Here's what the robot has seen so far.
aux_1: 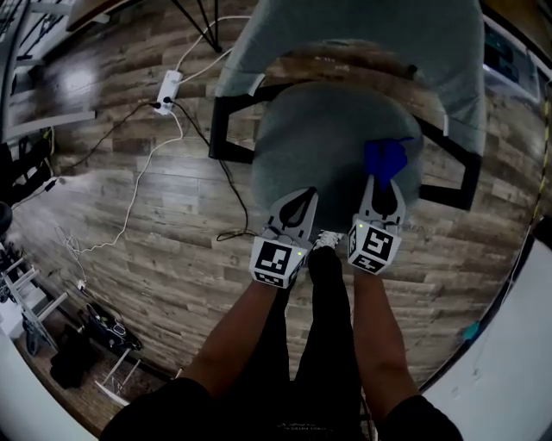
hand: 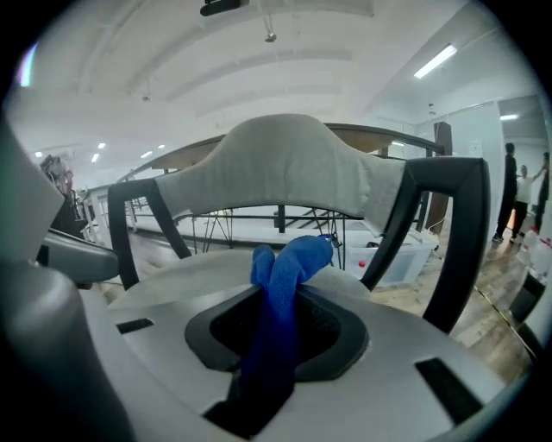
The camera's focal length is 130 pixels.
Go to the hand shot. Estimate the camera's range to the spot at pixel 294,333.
I'd say 81 millimetres.
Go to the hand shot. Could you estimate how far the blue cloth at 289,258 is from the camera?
I'd say 105 millimetres.
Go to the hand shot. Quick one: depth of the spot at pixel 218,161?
321 millimetres or so.
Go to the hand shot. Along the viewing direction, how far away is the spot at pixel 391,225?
I'd say 155 millimetres.
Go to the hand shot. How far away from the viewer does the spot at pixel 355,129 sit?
Looks like 298 millimetres.
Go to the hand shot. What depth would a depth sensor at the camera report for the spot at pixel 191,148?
It's 403 millimetres away.
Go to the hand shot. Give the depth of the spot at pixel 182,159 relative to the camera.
It's 467 millimetres away.
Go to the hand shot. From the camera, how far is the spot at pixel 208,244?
Somewhere near 1170 millimetres.
